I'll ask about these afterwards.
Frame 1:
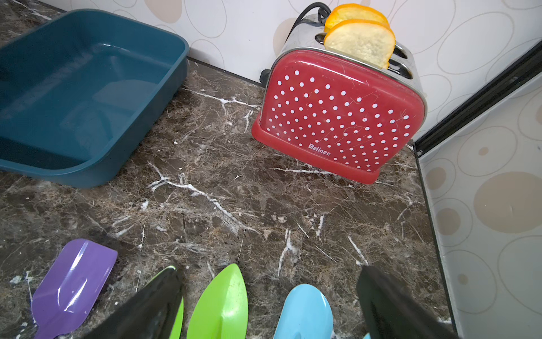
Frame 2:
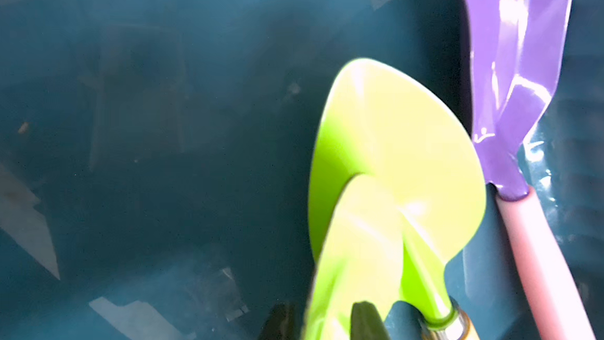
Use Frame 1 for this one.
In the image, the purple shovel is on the left.
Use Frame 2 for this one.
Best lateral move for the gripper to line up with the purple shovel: right.
